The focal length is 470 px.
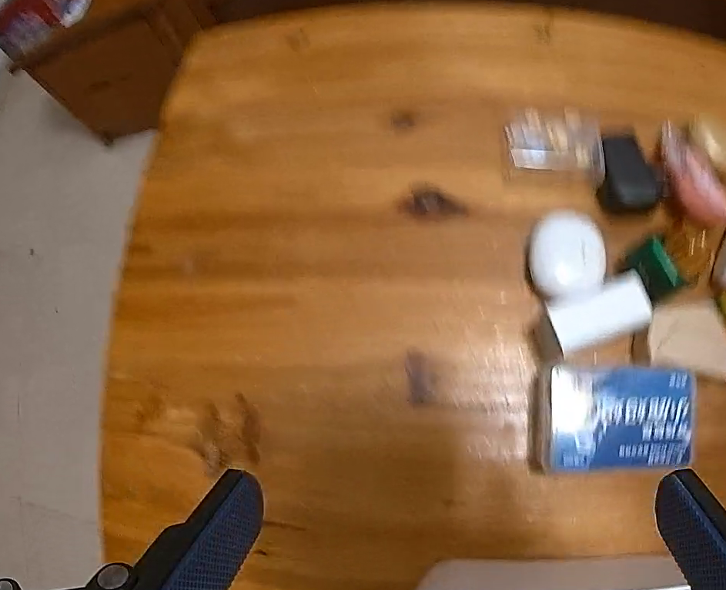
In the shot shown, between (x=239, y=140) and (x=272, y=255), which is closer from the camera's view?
(x=272, y=255)

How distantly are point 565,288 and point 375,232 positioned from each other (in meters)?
0.123

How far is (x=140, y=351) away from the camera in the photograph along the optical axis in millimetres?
313

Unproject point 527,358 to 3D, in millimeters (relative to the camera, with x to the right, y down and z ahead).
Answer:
(95, 37, 262)

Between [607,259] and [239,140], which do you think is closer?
[607,259]

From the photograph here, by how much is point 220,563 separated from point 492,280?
23.1 cm

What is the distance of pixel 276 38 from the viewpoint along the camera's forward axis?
0.372 m

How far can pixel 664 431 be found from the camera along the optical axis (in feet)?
0.669

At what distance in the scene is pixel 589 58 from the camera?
0.313 meters

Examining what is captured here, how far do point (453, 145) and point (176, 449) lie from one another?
0.275m

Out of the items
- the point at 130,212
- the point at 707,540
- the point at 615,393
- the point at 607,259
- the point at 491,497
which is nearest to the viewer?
the point at 707,540

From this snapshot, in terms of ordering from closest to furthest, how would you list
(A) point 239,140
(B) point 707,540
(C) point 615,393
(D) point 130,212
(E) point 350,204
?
(B) point 707,540 < (C) point 615,393 < (E) point 350,204 < (A) point 239,140 < (D) point 130,212

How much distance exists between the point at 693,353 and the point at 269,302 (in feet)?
0.857

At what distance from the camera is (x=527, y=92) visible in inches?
12.28

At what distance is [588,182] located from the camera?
277 mm

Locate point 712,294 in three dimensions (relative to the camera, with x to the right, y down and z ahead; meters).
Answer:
(0.225, -0.005, 0.247)

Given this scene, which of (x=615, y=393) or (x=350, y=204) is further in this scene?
(x=350, y=204)

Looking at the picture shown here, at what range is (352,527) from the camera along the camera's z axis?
25.4 centimetres

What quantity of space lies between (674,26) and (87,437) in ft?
5.788

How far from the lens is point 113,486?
0.955 feet

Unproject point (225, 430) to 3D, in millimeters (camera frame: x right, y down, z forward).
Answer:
(-90, 83, 285)

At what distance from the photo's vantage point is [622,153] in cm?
26.2

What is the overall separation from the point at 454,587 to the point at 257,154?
305mm
